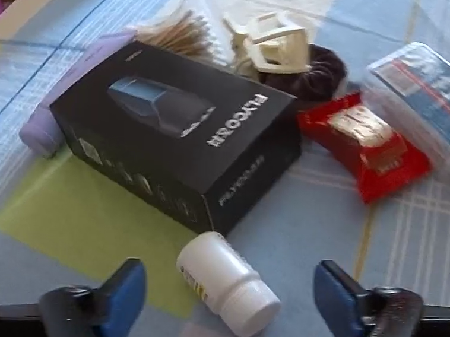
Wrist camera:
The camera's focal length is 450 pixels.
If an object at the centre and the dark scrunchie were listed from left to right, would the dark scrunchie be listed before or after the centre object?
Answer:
After.
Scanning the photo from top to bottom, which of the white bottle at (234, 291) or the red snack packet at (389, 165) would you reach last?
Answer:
The white bottle.
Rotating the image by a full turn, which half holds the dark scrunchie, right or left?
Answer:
Right.
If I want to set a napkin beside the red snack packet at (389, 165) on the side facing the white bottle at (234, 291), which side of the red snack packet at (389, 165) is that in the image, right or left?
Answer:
Left.
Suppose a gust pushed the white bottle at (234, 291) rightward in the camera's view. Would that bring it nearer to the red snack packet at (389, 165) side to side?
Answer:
Yes.
